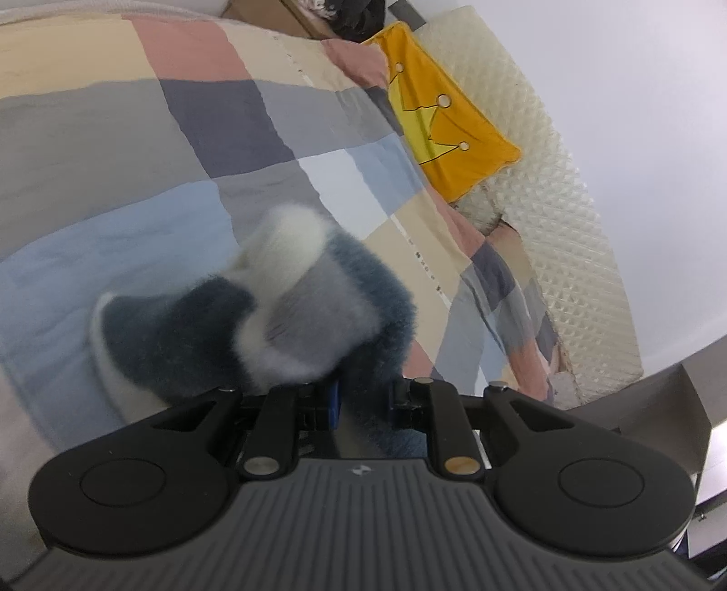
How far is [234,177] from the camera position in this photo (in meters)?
0.377

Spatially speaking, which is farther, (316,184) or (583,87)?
(583,87)

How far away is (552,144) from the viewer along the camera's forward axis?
1.058 metres

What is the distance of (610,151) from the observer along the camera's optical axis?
1.035m

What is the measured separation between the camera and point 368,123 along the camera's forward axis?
80.0 cm

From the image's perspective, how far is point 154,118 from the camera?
300mm

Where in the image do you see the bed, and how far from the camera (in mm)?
(136, 181), 260 mm

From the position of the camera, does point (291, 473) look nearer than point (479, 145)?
Yes

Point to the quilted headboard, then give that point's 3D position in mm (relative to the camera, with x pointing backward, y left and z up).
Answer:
[567, 227], at (-1147, -775, 232)

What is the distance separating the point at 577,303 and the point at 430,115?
935 mm

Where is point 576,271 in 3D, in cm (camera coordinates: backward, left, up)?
(-118.8, -83.9, 6.5)

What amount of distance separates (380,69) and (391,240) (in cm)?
58.7

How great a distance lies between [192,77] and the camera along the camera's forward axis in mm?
373

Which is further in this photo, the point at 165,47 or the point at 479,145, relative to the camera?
the point at 479,145

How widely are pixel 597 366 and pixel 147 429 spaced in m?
1.680

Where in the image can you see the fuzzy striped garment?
(291,313)

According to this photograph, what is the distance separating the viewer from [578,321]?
49.00 inches

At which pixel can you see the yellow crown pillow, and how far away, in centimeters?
(445, 113), 101.6 centimeters

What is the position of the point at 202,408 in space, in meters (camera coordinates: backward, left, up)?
(-0.086, 0.046, -0.034)

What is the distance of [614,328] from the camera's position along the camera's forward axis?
47.61 inches

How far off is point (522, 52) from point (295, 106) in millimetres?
1049
